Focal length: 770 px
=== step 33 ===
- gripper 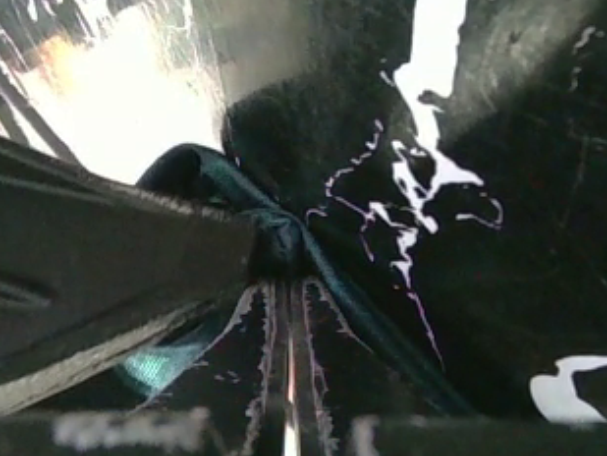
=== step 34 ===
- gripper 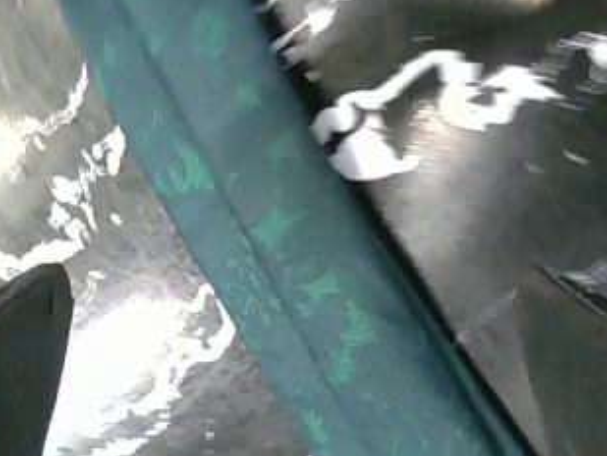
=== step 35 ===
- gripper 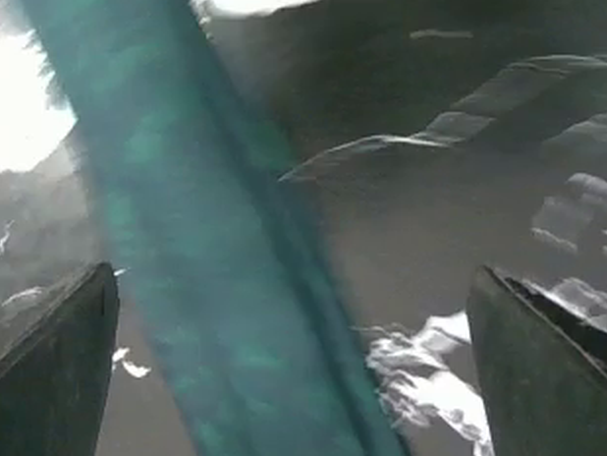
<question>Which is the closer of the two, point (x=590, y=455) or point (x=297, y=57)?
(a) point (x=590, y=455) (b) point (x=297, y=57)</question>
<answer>(a) point (x=590, y=455)</answer>
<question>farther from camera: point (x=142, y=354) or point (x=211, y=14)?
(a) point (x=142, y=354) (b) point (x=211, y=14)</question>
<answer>(a) point (x=142, y=354)</answer>
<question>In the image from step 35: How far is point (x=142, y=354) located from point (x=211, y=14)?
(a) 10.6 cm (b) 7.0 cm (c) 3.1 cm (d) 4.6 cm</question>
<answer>(a) 10.6 cm</answer>
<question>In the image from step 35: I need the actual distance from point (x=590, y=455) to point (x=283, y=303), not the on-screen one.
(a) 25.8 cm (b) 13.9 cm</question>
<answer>(b) 13.9 cm</answer>
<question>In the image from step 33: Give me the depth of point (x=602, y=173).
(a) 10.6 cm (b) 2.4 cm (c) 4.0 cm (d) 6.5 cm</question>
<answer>(d) 6.5 cm</answer>
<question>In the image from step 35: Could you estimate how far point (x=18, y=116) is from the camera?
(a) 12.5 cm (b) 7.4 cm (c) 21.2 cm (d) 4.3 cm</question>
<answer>(c) 21.2 cm</answer>
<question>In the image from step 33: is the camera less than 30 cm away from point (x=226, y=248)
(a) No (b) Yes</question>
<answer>(b) Yes</answer>
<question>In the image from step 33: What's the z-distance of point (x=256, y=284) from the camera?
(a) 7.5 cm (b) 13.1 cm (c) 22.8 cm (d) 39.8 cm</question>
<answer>(b) 13.1 cm</answer>
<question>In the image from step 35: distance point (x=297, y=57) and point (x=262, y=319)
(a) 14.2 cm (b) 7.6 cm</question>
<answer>(b) 7.6 cm</answer>
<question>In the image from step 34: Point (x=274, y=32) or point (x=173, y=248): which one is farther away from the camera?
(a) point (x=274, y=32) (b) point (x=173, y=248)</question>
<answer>(b) point (x=173, y=248)</answer>
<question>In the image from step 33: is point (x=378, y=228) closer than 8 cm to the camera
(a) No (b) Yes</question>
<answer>(a) No</answer>
